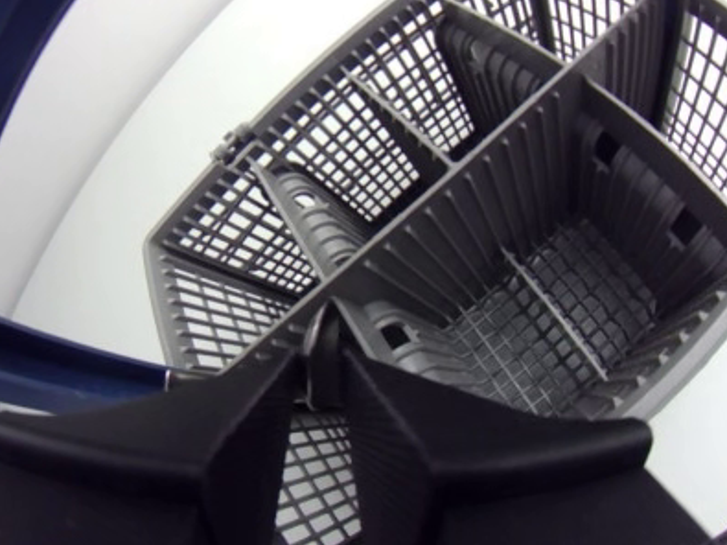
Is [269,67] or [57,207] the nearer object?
[269,67]

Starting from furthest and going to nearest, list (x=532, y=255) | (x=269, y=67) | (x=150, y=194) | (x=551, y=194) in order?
1. (x=150, y=194)
2. (x=269, y=67)
3. (x=532, y=255)
4. (x=551, y=194)

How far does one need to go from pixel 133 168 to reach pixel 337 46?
14.42 inches

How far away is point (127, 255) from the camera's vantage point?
1.187 feet

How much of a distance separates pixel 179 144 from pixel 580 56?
14.81 inches

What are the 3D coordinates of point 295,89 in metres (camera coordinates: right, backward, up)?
(-0.024, -0.141, 0.067)

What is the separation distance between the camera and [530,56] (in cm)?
11.6

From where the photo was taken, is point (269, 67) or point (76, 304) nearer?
point (269, 67)

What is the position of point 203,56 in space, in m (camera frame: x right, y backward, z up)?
(-0.179, -0.406, 0.248)

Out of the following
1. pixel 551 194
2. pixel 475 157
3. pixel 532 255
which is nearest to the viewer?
pixel 475 157

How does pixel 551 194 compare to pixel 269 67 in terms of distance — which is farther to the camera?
pixel 269 67

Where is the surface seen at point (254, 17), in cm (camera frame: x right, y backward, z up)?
(-11.2, -38.2, 27.8)

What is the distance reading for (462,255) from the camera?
0.139 m

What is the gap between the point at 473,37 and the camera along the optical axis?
0.451ft

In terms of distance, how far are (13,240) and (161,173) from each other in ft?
1.052

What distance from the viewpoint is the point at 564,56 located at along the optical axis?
0.602 ft

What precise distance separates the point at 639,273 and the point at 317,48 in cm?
29.9

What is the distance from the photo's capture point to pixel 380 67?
0.490 feet

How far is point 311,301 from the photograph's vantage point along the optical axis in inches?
4.42

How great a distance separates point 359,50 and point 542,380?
15.3 centimetres

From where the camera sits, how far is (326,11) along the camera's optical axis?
0.330 meters

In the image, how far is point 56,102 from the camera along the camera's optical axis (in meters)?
0.380
